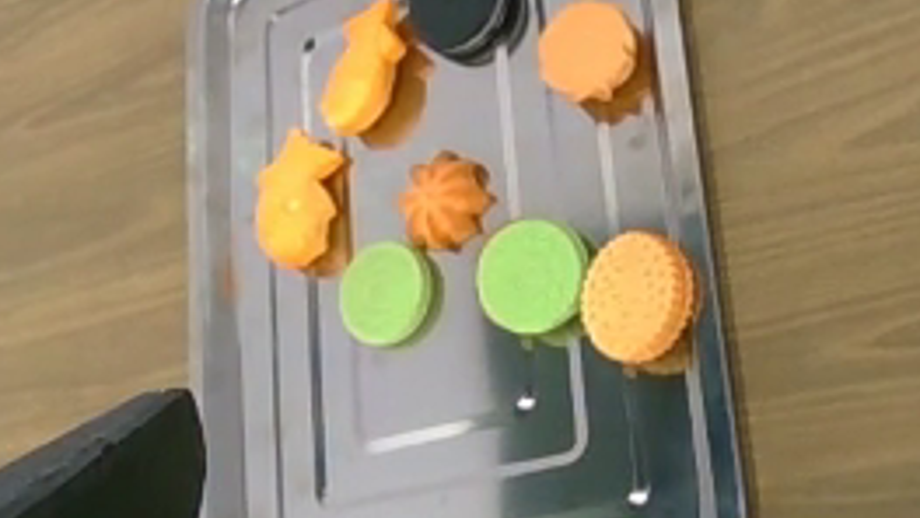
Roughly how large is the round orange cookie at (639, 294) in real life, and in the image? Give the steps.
Real size: about 4.7 cm
Endpoints: (609, 356), (666, 240)
Size in the image = sqrt((666 - 609)^2 + (356 - 240)^2) = 129 px
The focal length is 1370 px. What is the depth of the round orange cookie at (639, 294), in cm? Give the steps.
Distance = focal length * real size / size in the image = 1370 * 4.7 / 129 = 49.9 cm
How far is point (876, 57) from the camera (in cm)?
48.7
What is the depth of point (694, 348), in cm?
49.3
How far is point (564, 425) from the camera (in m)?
0.52
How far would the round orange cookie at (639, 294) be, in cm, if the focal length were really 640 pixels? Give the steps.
Distance = focal length * real size / size in the image = 640 * 4.7 / 129 = 23.3 cm
